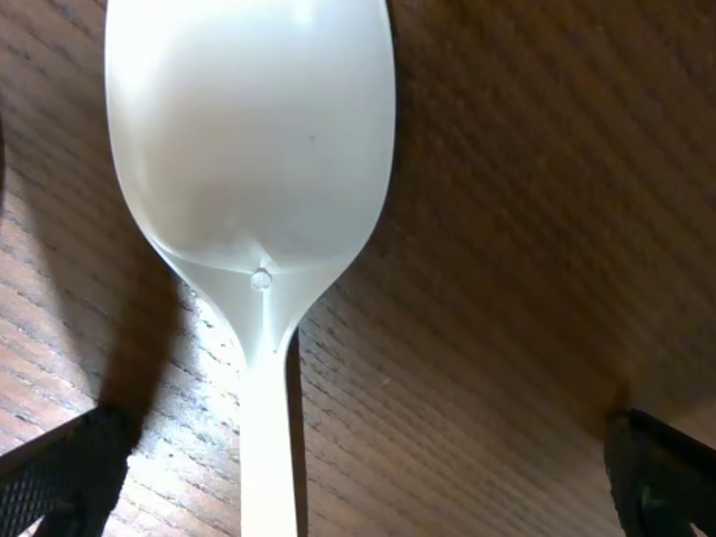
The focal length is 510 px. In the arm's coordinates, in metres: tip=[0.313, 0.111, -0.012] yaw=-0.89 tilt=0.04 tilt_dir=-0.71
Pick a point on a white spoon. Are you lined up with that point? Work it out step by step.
White spoon: at (251, 63)
Where the gripper would land: (354, 429)
Error right in the picture ≈ -0.015 m
Error up in the picture ≈ 0.066 m
Picture right, in the arm's axes = (cos(yaw), sin(yaw)) = (cos(-0.89), sin(-0.89)) = (0.629, -0.777)
Picture up, in the arm's axes = (-sin(yaw), cos(yaw)) = (0.777, 0.629)
Move = error right × picture right + error up × picture up = -0.015 × (0.629, -0.777) + 0.066 × (0.777, 0.629) = (0.042, 0.053) m
New position = tip + move = (0.313, 0.111) + (0.042, 0.053) = (0.355, 0.164) m
Distance to move = √(0.042² + 0.053²) = 0.068 m
Lined up (within 0.02 m)? 0.068 ≥ 0.02, so no
